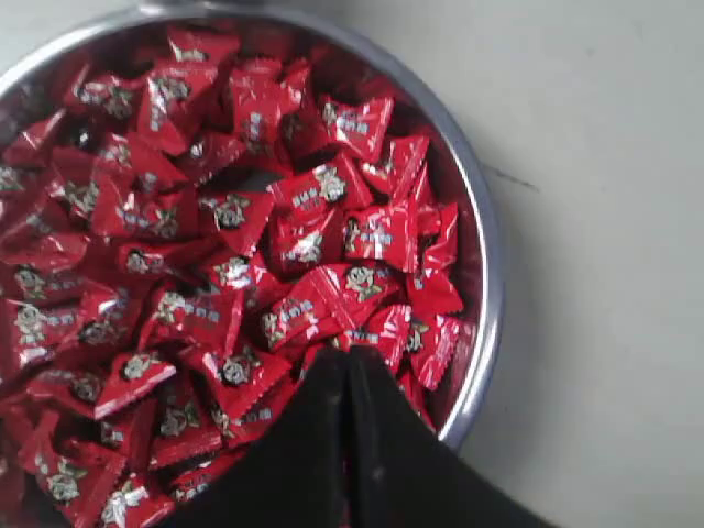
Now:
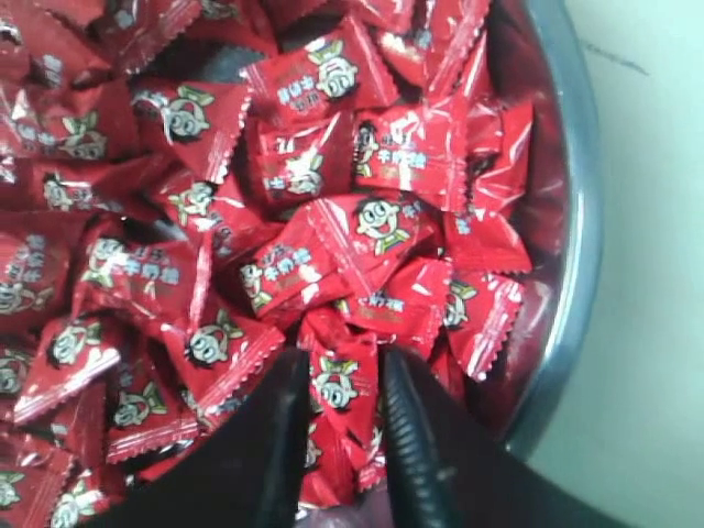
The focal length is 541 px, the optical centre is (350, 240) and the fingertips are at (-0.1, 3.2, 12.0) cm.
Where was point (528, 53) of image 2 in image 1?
[452, 173]
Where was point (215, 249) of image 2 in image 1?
[245, 300]
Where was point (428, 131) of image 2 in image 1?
[392, 221]
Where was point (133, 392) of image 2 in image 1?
[176, 408]
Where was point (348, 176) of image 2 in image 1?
[339, 251]
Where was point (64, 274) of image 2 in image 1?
[136, 318]
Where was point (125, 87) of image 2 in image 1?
[195, 193]
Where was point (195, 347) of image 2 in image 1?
[226, 371]
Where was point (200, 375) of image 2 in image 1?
[228, 393]
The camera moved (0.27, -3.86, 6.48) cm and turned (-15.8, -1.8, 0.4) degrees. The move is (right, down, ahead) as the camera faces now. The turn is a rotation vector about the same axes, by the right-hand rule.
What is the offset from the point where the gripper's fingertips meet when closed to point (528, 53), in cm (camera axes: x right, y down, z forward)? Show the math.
In image 1: (452, 173)
Lens distortion: small
Without the rotation = (452, 173) rotated by (15.8, 1.8, -0.4) degrees = (477, 10)
Disparity in x = 477 − 528 = -51 px
Pixels from centre = 477 − 350 = 127 px
Depth = (focal length × move right − pixels from centre × move ahead) / disparity = (541 × 0.27 − 127 × 6.48) / (-51) = (146.07 − 822.96) / (-51) = -676.89 / (-51) = 13.3 cm
Right of the camera = (x − centre x) × depth / focal length = (528 − 350) × 13.3 / 541 = 4.4 cm
Down from the camera = (y − centre y) × depth / focal length = (53 − 240) × 13.3 / 541 = -4.6 cm
Offset = (right, down, depth) − fingertips = (4.4, -4.6, 13.3) − (-0.1, 3.2, 12.0) = (4.5, -7.8, 1.3) cm
Between the fingers? no
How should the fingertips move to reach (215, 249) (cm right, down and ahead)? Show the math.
In image 1: (245, 300)
Lens distortion: small
Without the rotation = (245, 300) rotated by (15.8, 1.8, -0.4) degrees = (262, 150)
Disparity in y = 150 − 249 = -99 px
Pixels from centre = 150 − 240 = -90 px
Depth = (focal length × move down − pixels from centre × move ahead) / disparity = (541 × (-3.86) − (-90) × 6.48) / (-99) = (-2088.26 − (-583.2)) / (-99) = -1505.06 / (-99) = 15.2 cm
Right of the camera = (x − centre x) × depth / focal length = (215 − 350) × 15.2 / 541 = -3.8 cm
Down from the camera = (y − centre y) × depth / focal length = (249 − 240) × 15.2 / 541 = 0.3 cm
Offset = (right, down, depth) − fingertips = (-3.8, 0.3, 15.2) − (-0.1, 3.2, 12.0) = (-3.7, -2.9, 3.2) cm
Between the fingers? no
